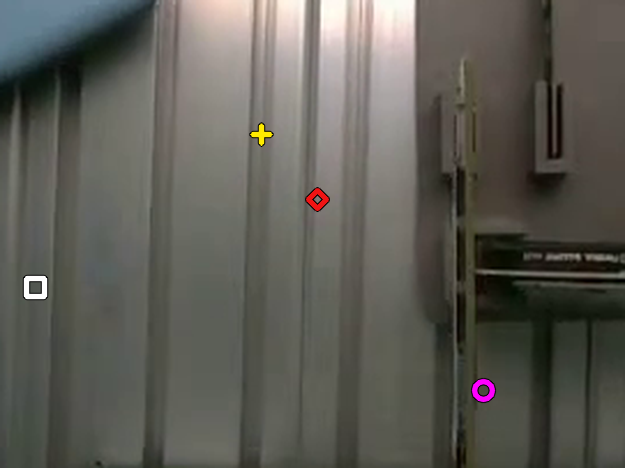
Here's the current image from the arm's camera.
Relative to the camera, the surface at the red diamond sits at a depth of 37.6 centimeters.
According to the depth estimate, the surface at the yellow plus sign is 37.8 centimeters from the camera.
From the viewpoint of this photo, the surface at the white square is 38.9 centimeters away.
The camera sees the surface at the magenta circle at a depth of 37.2 centimeters.
